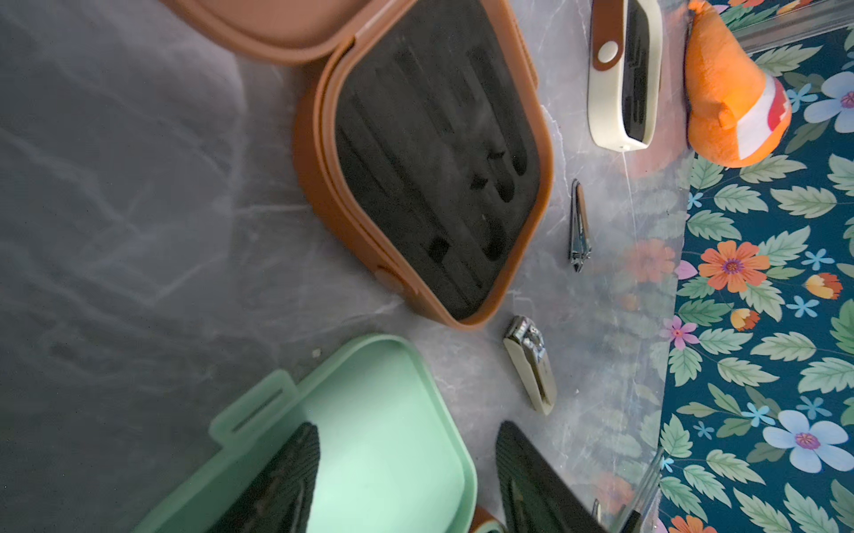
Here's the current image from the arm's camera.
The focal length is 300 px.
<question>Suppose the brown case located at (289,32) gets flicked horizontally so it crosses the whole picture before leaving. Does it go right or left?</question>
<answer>Right.</answer>
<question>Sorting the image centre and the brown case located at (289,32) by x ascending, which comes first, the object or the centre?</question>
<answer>The object.</answer>
